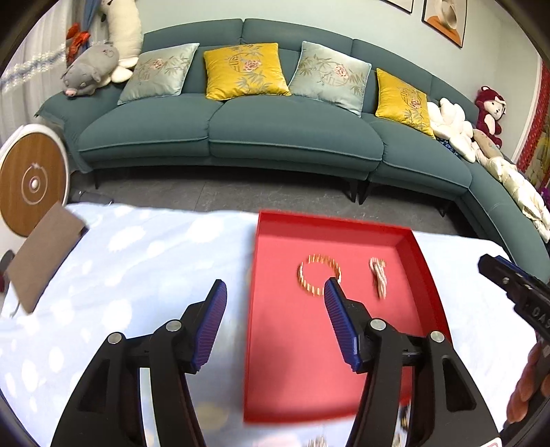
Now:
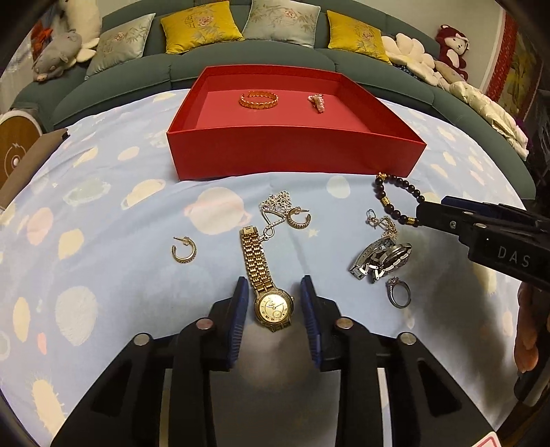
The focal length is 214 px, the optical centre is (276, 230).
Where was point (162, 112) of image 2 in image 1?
[204, 267]
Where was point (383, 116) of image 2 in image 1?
[437, 319]
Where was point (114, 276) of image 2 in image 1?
out of view
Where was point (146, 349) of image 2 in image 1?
on the gripper
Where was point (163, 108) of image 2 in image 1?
[205, 258]
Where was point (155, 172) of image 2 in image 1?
[216, 393]
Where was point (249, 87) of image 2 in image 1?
[307, 237]
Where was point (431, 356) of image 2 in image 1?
on the gripper
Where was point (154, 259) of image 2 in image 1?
out of view
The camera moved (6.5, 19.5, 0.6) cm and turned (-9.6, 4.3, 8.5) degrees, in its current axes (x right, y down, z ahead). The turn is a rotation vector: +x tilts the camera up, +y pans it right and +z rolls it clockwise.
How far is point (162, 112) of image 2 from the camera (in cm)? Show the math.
Match in image 1: (204, 267)
Lens distortion: too large to triangulate
Estimated depth: about 24.8 cm
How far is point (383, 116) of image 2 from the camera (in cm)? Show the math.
Match in image 1: (437, 319)
Lens distortion: too large to triangulate
Estimated depth: about 22.0 cm
